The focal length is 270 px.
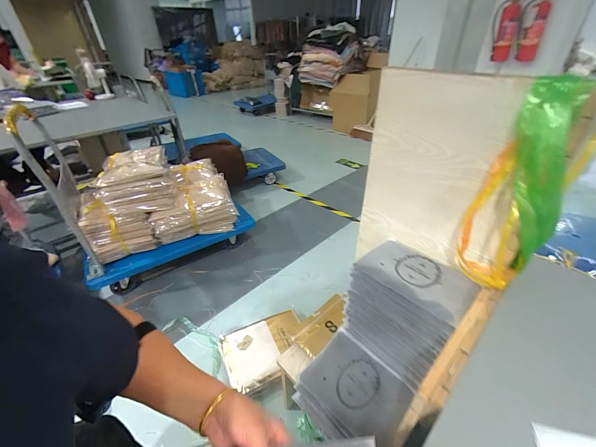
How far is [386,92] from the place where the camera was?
0.536 metres

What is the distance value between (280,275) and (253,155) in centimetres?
126.3

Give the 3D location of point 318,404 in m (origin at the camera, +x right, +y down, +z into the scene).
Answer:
(0.044, 0.401, 0.595)

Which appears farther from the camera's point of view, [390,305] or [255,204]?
[255,204]

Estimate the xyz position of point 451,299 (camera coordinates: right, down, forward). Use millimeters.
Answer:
(287, 141, 503)

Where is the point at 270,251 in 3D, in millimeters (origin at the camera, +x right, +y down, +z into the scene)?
(-167, 167, 1626)

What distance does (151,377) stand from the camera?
1.123 ft

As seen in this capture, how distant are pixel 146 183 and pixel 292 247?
83.9 cm

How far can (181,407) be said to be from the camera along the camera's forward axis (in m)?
0.344

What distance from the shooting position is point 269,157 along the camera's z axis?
2319 mm

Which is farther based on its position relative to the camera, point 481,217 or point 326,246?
point 326,246

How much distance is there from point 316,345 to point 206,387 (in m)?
0.529

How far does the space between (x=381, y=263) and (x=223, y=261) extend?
114.0 centimetres

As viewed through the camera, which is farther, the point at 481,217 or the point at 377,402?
the point at 377,402

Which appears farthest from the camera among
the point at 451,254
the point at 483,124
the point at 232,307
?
the point at 232,307

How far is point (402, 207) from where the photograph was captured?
0.640 m

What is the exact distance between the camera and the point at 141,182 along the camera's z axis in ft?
3.779

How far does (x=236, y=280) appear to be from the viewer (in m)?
1.438

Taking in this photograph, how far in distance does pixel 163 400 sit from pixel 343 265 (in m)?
1.263

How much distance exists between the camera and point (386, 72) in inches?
20.74

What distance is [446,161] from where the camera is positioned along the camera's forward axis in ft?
1.703

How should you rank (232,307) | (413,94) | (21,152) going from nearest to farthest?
1. (413,94)
2. (21,152)
3. (232,307)

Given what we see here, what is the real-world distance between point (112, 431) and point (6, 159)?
87.26 inches
